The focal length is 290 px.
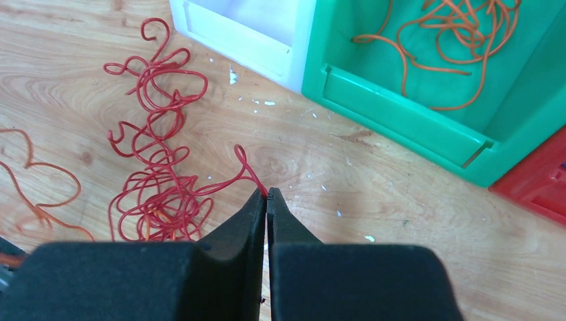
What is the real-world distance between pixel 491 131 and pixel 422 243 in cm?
8.0

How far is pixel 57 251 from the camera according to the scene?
0.109ft

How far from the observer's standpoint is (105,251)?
33 mm

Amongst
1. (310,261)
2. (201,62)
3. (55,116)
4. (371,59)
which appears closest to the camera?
(310,261)

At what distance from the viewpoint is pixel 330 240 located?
0.20 metres

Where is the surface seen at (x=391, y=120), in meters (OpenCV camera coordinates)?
(0.063, -0.022, 0.163)

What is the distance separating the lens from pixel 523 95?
5.77 inches

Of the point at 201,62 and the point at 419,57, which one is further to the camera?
the point at 201,62

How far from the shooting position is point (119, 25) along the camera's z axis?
0.29 metres

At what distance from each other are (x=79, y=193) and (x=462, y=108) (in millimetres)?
340

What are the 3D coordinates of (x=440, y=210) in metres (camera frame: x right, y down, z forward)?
(0.104, 0.034, 0.185)

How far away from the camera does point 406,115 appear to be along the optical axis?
156 millimetres

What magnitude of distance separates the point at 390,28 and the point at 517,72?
8.3cm

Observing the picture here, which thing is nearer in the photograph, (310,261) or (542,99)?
(310,261)

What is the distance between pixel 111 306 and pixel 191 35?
0.23 m

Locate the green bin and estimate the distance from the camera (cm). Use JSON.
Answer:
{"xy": [400, 108], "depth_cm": 15.7}

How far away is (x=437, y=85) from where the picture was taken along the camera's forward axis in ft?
0.62

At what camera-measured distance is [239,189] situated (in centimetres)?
23.0
